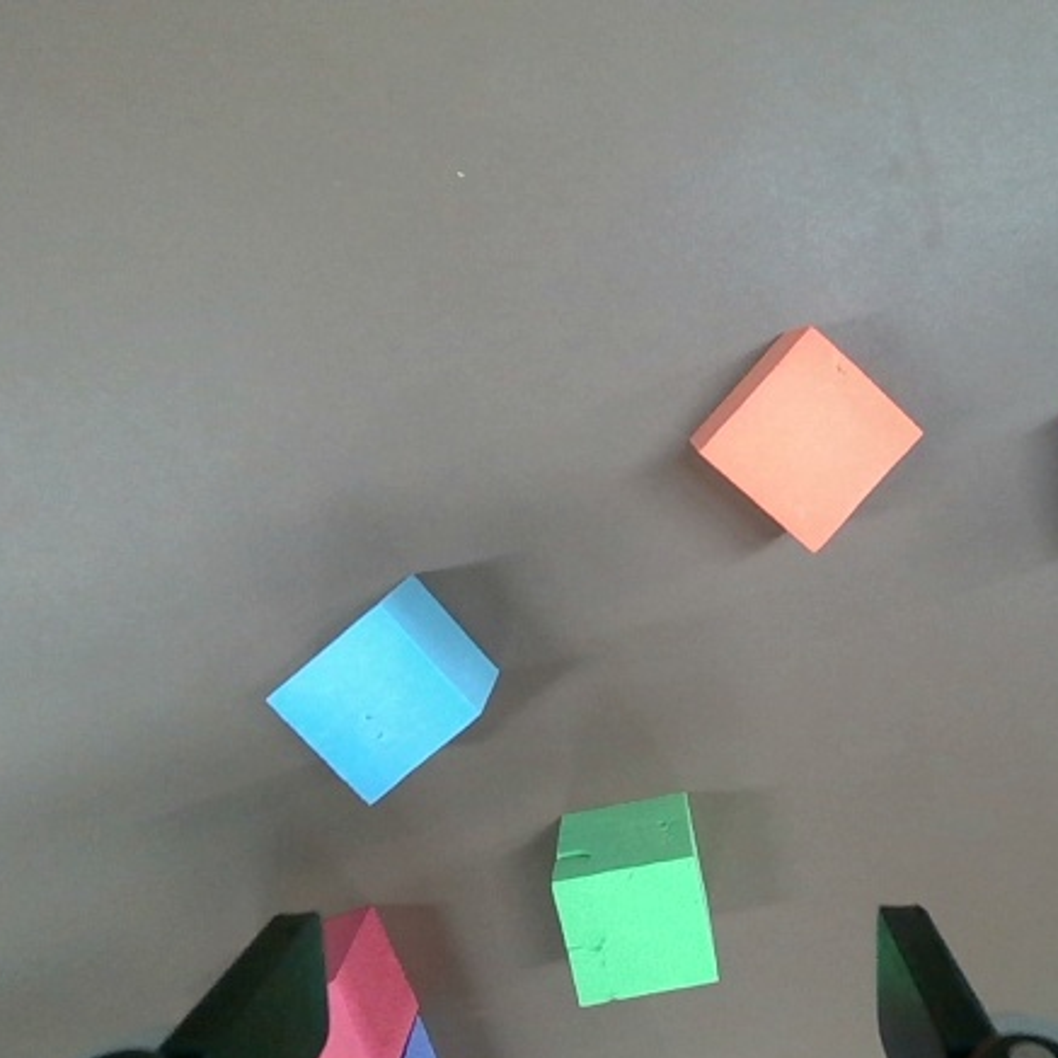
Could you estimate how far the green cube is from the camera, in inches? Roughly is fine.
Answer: 15 inches.
